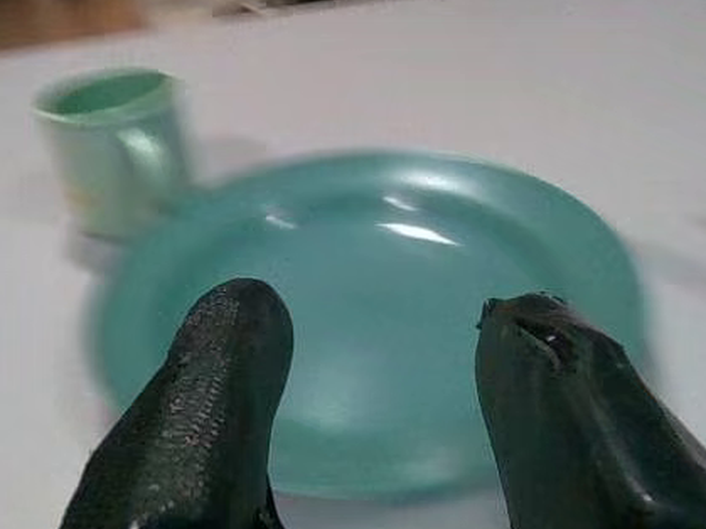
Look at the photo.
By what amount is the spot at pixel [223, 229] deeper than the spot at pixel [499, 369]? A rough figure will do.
25cm.

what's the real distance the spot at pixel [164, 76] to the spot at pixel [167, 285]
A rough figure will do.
14cm.

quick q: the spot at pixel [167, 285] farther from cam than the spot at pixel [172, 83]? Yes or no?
No.

